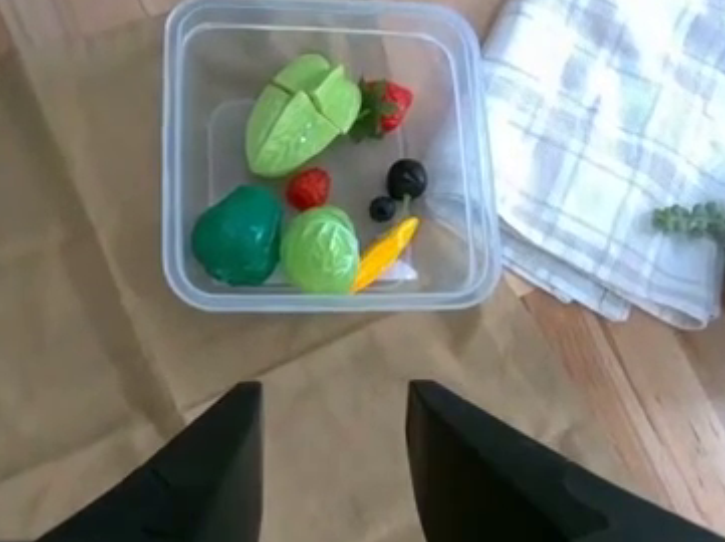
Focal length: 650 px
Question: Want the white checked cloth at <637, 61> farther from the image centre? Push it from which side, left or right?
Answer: Left

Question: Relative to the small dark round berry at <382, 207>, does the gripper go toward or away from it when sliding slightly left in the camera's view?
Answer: Away from

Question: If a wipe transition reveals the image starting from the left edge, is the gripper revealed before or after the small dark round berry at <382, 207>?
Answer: Before

